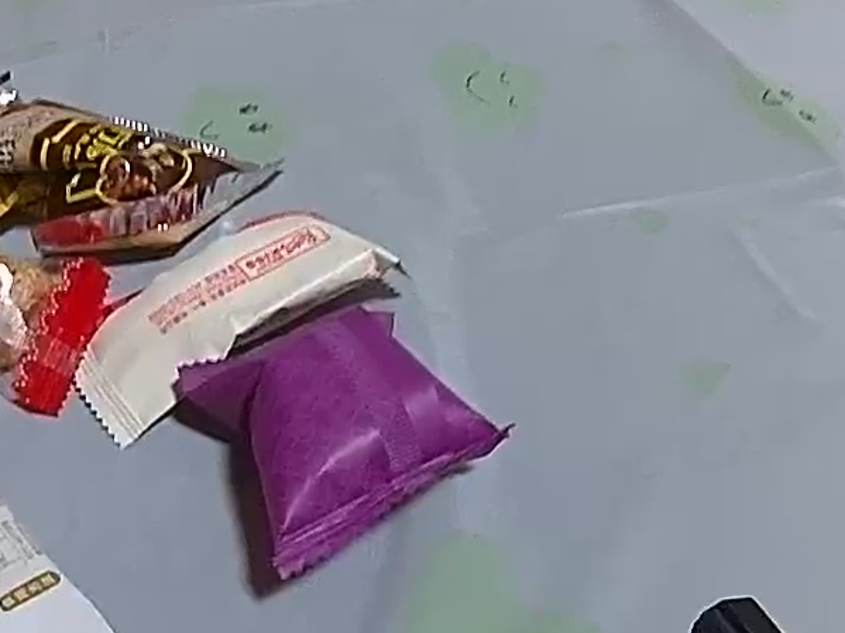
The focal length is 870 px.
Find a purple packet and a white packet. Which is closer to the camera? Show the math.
Purple packet: at (335, 406), depth ≈ 17.7 cm
White packet: at (280, 267), depth ≈ 22.3 cm
Compare the depths: 17.7 < 22.3
Closer to the camera: purple packet
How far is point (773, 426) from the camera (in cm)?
19.9
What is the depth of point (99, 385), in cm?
21.6
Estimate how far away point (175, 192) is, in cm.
24.7
